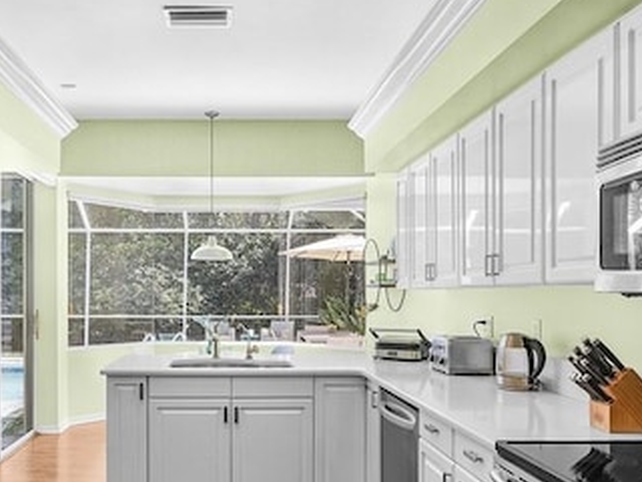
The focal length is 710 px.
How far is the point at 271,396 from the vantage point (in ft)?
12.9

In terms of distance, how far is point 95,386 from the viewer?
23.3ft

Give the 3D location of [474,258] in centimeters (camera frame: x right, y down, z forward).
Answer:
(73, 9, 344)

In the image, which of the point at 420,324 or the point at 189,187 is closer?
the point at 420,324

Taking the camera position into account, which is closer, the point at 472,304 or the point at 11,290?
the point at 472,304

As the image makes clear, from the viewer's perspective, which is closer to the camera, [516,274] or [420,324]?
[516,274]

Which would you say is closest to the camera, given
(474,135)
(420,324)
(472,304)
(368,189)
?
(474,135)

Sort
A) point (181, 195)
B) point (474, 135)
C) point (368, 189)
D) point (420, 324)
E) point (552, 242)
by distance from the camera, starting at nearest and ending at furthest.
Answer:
point (552, 242) → point (474, 135) → point (420, 324) → point (368, 189) → point (181, 195)

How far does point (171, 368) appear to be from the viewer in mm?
3993

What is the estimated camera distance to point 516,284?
297 cm

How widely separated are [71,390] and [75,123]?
2.82 metres

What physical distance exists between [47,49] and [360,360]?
2.61 metres

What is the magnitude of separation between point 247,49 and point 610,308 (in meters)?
2.37

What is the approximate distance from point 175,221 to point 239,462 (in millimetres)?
4312

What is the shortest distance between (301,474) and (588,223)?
2247 mm

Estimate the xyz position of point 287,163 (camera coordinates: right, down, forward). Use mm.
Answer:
(-276, -607, 5709)

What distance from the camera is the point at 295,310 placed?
7.67 m

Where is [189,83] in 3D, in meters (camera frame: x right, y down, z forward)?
(-0.86, -1.01, 4.63)

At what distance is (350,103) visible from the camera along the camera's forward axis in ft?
17.2

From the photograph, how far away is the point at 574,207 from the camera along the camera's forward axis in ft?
8.30

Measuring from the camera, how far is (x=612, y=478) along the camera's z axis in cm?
162

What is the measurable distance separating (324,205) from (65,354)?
9.82 feet

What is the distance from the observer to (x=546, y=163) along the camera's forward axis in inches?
108
